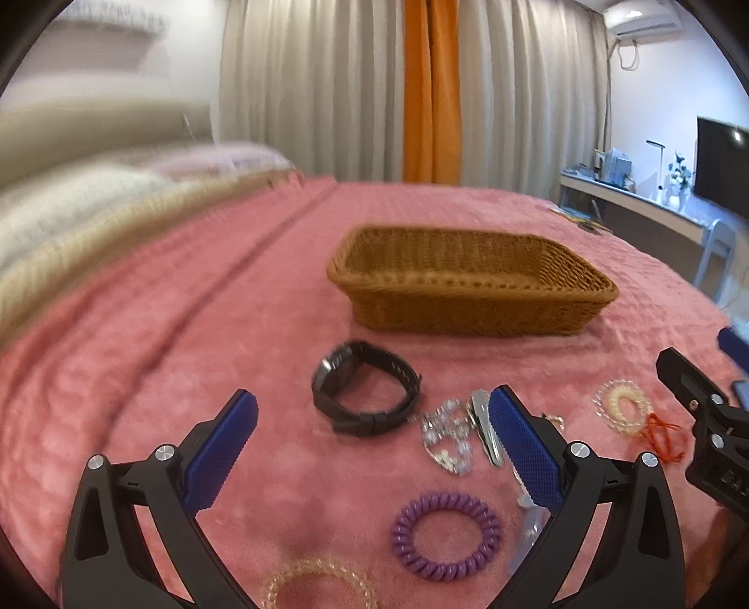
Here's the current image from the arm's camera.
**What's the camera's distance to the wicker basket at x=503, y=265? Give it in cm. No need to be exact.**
Roughly 36 centimeters from the viewpoint.

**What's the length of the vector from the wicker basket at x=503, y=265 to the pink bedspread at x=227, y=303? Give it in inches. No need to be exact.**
approx 14 inches

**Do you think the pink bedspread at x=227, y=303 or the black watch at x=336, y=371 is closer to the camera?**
Looks like the black watch.

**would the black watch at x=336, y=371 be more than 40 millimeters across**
yes

